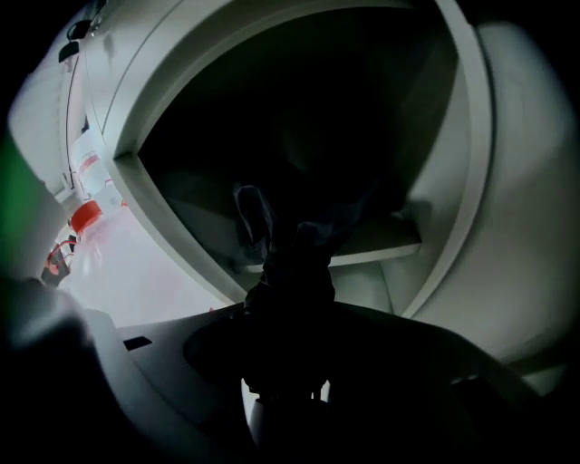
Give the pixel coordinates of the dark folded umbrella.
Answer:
[331, 227]

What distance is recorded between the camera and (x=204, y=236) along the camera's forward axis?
181 mm

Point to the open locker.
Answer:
(126, 119)
